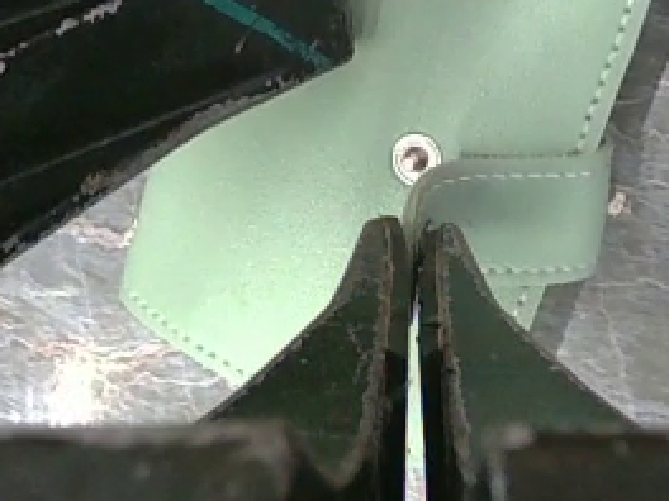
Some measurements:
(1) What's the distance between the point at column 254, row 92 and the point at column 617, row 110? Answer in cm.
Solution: 6.0 centimeters
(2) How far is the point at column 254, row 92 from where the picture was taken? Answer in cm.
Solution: 15.0 centimeters
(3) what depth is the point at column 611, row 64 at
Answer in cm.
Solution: 14.6 centimeters
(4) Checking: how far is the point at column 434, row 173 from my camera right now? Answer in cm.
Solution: 15.8 centimeters
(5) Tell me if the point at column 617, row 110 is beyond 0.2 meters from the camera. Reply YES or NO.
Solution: NO
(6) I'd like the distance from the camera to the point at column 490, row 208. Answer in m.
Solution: 0.155 meters
